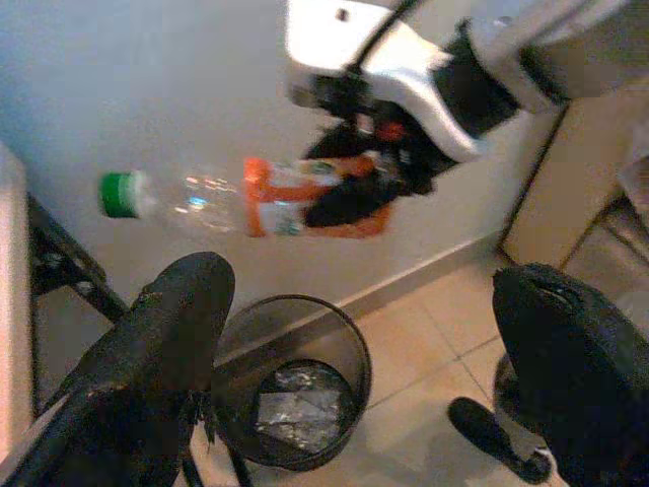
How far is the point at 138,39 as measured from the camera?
34.0cm

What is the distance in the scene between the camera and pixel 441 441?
0.812 meters

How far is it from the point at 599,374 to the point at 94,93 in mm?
408

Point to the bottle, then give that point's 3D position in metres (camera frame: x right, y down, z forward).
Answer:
(204,196), at (-0.075, -0.028, 0.251)

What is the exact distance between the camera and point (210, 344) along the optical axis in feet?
0.283

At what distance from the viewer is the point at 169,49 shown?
35.7 centimetres

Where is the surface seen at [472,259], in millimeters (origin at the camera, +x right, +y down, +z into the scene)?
(333, 37, 949)

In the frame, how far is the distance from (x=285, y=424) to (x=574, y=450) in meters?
0.782

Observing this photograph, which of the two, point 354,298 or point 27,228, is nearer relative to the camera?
point 27,228

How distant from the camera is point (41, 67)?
0.322 meters

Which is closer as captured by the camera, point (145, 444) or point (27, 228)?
point (145, 444)

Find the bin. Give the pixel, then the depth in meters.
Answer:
[349, 345], 0.841 meters

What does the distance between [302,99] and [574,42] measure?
115 mm

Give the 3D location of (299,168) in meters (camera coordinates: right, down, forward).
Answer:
(-0.016, -0.043, 0.239)

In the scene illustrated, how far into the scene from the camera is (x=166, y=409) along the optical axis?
67 millimetres

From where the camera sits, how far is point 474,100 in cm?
18.3

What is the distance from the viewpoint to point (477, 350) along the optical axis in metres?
0.875

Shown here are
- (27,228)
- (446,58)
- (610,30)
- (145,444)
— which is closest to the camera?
(145,444)

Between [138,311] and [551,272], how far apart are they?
81 millimetres
